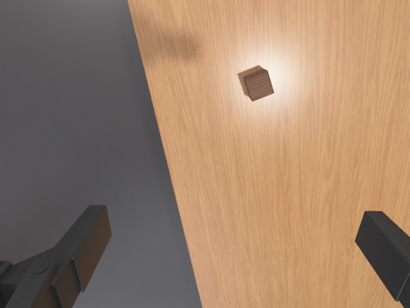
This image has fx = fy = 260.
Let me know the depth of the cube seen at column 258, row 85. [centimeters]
Looks like 34.9 centimeters.
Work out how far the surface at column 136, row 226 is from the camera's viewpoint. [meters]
The surface at column 136, row 226 sits about 1.593 meters away.
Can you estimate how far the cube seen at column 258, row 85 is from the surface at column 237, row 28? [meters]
About 0.081 meters.
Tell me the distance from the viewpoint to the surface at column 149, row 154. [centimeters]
139.3 centimeters or so.
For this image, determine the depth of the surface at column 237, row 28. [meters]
Around 0.350 meters.
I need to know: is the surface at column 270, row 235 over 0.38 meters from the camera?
Yes
